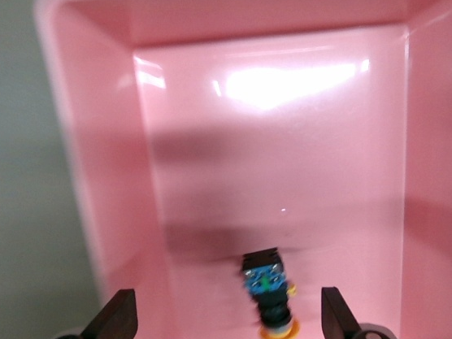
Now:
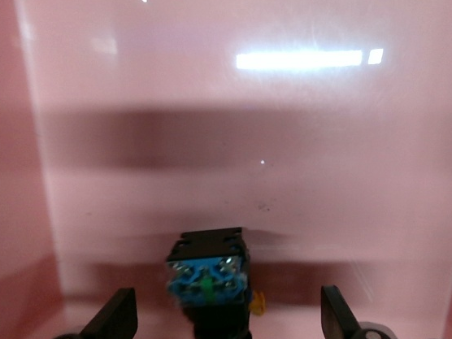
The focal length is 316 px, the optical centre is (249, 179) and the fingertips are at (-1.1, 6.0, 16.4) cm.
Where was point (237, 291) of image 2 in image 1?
[281, 282]
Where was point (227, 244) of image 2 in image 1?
[272, 257]
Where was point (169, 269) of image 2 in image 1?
[243, 275]
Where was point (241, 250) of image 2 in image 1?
[280, 260]
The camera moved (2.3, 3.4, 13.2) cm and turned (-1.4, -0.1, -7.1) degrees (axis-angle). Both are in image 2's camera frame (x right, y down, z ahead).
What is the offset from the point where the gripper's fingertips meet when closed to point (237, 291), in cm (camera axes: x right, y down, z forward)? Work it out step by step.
Same point in image 1: (281, 282)
Lens distortion: small
With the camera's turn undone = (281, 282) rotated by (1.4, 0.1, 7.1) degrees = (269, 277)
Parallax in x = 269 - 237 = 32 px
Pixels from centre = 269 - 249 = 20 px
Depth = (focal length * move right - pixels from centre * move ahead) / parallax = (316 * 2.3 - 20 * 13.2) / 32 = (726.8 - 264) / 32 = 462.8 / 32 = 14.5 cm
Right of the camera = (x - centre x) * depth / focal length = (237 - 249) * 14.5 / 316 = -0.6 cm
Down from the camera = (y - centre y) * depth / focal length = (291 - 179) * 14.5 / 316 = 5.1 cm
From the fingertips = (right, down, depth) - fingertips = (-0.6, 5.1, 14.5) - (-1.1, 6.0, 16.4) = (0.5, -0.9, -1.9) cm
If I closed now, would that point be between the fingertips? maybe
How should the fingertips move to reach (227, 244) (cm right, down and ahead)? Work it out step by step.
Same point in image 1: (272, 257)
Lens distortion: small
With the camera's turn undone = (272, 257) rotated by (1.4, 0.1, 7.1) degrees = (263, 251)
Parallax in x = 263 - 227 = 36 px
Pixels from centre = 263 - 249 = 14 px
Depth = (focal length * move right - pixels from centre * move ahead) / parallax = (316 * 2.3 - 14 * 13.2) / 36 = (726.8 - 184.8) / 36 = 542 / 36 = 15.1 cm
Right of the camera = (x - centre x) * depth / focal length = (227 - 249) * 15.1 / 316 = -1.1 cm
Down from the camera = (y - centre y) * depth / focal length = (244 - 179) * 15.1 / 316 = 3.1 cm
From the fingertips = (right, down, depth) - fingertips = (-1.1, 3.1, 15.1) - (-1.1, 6.0, 16.4) = (0.0, -2.9, -1.3) cm
If I closed now, would that point be between the fingertips? no
